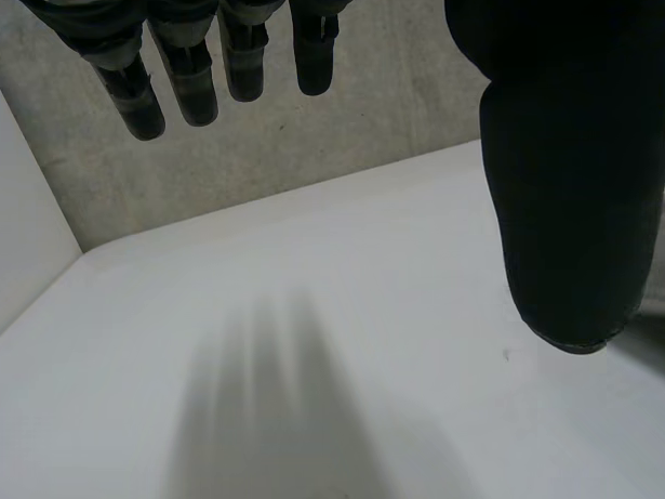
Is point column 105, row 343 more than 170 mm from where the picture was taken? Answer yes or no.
Yes

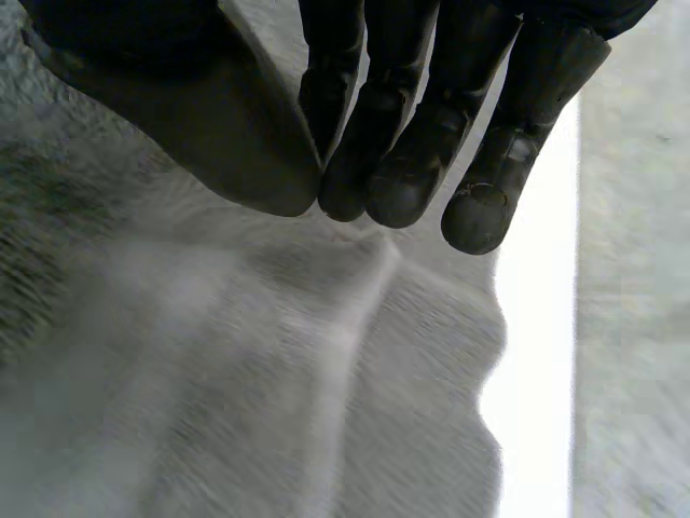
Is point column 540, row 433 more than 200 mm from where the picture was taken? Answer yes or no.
Yes

